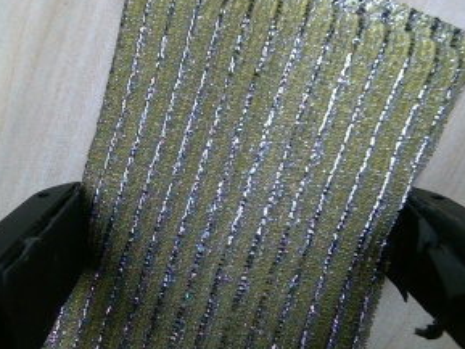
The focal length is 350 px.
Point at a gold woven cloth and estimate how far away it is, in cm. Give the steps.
Pixel: (283, 90)
Opposite edges: (89, 155), (388, 228)
Size in the image = sqrt((388 - 89)^2 + (228 - 155)^2) = 308 px
Physical size ≈ 7.4 cm
Depth = focal length * physical size / size in the image = 350 * 7.4 / 308 = 8.4 cm
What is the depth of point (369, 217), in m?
0.080
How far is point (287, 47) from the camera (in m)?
0.079
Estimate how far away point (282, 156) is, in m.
0.081
